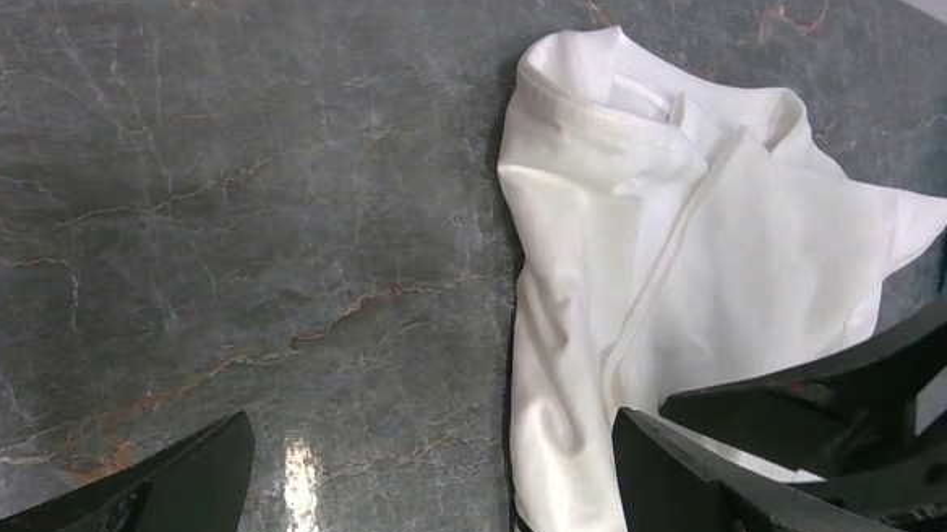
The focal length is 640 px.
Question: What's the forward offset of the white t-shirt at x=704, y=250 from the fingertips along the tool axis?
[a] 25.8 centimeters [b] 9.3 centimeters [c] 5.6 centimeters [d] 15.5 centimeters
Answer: d

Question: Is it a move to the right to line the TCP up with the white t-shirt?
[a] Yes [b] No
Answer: a

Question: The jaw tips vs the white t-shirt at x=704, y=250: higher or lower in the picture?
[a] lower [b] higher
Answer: a

